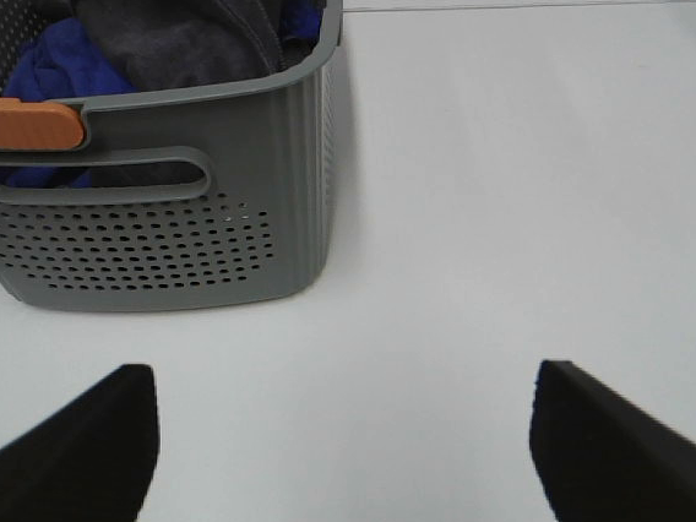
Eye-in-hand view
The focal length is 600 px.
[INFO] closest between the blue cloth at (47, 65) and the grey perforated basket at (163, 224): the grey perforated basket
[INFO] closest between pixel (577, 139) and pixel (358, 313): pixel (358, 313)
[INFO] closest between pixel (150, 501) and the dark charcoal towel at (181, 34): pixel (150, 501)
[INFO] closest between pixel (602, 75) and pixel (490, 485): pixel (490, 485)
